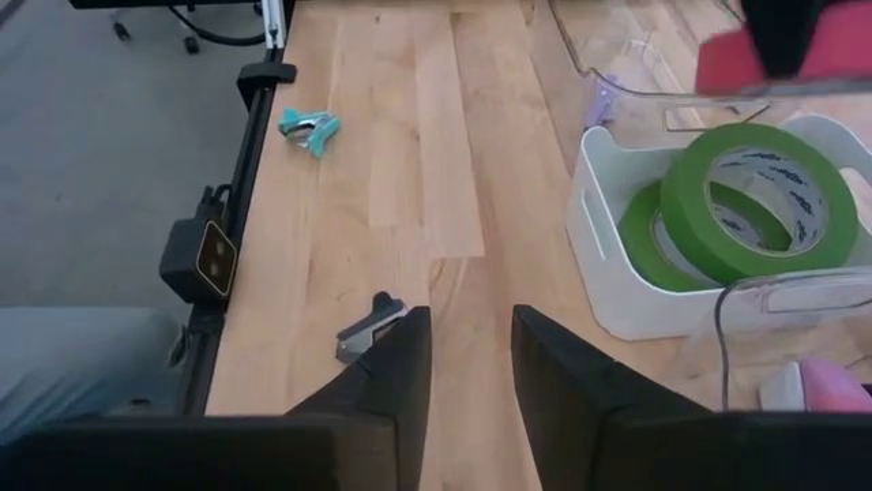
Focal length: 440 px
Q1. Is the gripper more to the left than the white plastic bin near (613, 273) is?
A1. yep

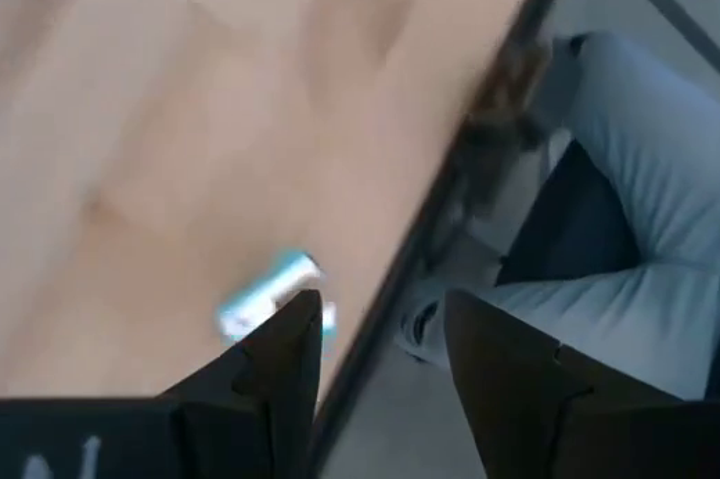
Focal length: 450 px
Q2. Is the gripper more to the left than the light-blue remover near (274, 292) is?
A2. nope

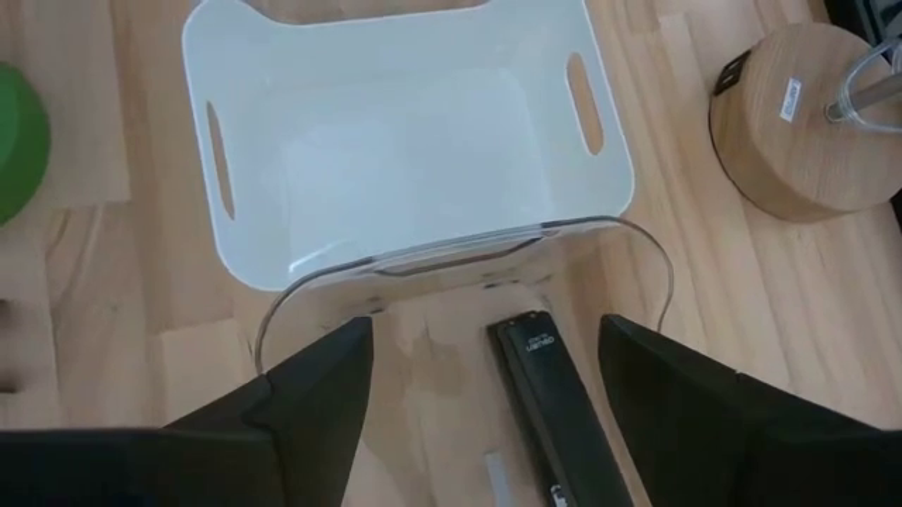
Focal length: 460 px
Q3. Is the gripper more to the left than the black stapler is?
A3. yep

